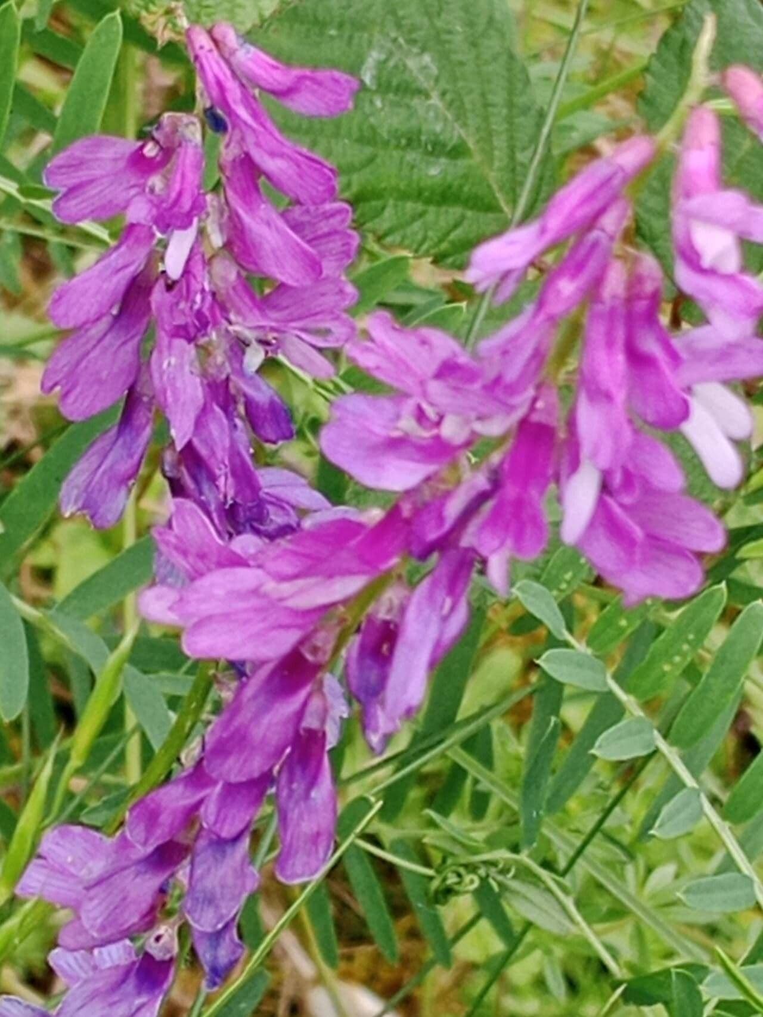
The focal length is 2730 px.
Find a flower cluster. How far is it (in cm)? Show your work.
Pixel: (201, 289)
Opposite edges: (112, 525), (250, 49)
Span in pixels = sqrt((250 - 112)^2 + (525 - 49)^2) = 496 px
True span: about 3.7 cm
Depth = focal length * true span / span in pixels = 2730 * 3.7 / 496 = 20.4 cm
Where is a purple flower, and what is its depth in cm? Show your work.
Pixel: (520, 493)
Opposite edges: (493, 582), (551, 388)
Span in pixels = sqrt((551 - 493)^2 + (582 - 388)^2) = 202 px
True span: about 1.3 cm
Depth = focal length * true span / span in pixels = 2730 * 1.3 / 202 = 17.6 cm
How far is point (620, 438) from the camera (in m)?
0.167
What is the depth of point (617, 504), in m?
0.172
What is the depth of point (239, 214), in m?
0.202
